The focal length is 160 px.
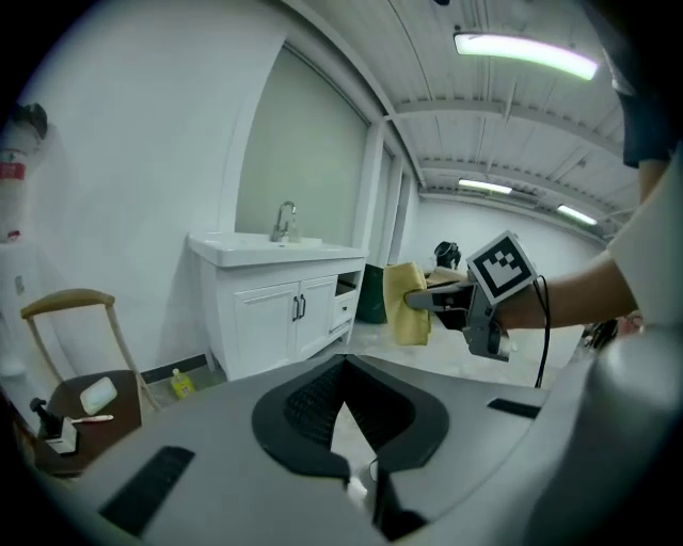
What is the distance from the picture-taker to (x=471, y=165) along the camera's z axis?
2635 millimetres

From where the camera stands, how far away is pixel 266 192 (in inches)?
39.84

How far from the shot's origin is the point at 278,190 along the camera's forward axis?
108.6 centimetres

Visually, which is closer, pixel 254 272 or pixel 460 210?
pixel 254 272

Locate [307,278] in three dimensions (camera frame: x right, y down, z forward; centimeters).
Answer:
(-16.7, 2.0, 74.2)

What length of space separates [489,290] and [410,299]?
12.7 centimetres

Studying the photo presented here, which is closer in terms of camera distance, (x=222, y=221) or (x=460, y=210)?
(x=222, y=221)

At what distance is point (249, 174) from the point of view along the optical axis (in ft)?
2.85

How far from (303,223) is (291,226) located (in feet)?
1.01

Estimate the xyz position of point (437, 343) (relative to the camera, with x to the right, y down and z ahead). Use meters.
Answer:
(0.999, 0.744, 1.509)

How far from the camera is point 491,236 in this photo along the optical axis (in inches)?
141.12

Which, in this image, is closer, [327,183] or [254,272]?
[254,272]

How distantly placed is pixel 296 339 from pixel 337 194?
1.54m

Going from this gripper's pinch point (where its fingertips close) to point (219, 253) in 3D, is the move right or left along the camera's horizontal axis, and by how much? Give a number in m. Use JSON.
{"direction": "left", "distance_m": 0.338}

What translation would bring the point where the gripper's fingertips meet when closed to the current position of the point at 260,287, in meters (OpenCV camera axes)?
(-0.304, -0.007, 0.430)

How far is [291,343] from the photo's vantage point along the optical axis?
750mm

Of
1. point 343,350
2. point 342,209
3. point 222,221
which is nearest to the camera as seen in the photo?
point 222,221

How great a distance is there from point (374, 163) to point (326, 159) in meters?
0.89

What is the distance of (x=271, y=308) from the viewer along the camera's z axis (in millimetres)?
603

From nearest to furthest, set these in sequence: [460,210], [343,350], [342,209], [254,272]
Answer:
[254,272], [343,350], [342,209], [460,210]

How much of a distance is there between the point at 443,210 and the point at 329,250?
5.05 m

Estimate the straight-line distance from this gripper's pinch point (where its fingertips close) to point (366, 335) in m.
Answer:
1.54

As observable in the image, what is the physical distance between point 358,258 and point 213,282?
2.851 feet

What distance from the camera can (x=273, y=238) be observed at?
1007 millimetres

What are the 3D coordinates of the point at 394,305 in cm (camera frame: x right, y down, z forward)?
(9.1, 5.6, 28.1)

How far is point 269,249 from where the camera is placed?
498mm

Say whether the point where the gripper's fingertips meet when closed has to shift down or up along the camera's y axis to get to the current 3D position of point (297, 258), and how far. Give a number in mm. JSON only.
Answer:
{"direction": "up", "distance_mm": 116}
